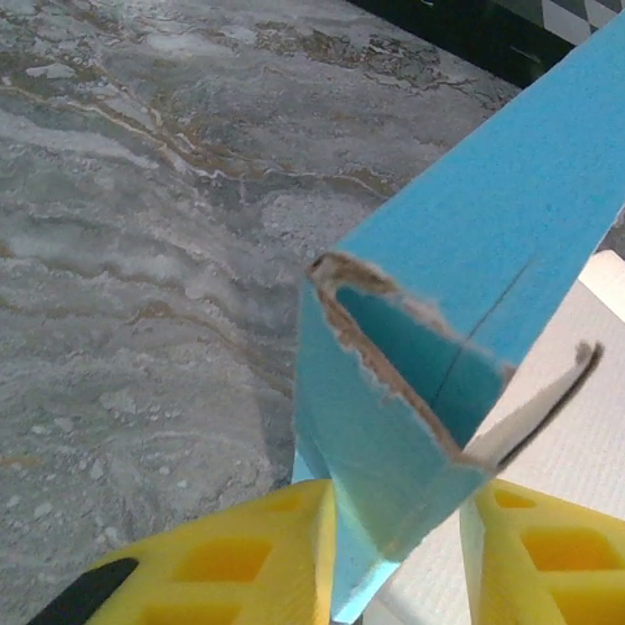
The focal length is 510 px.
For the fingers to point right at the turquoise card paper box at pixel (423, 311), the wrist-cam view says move up.
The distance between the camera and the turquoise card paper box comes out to 60 mm.
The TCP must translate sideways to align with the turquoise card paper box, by 3 mm right.
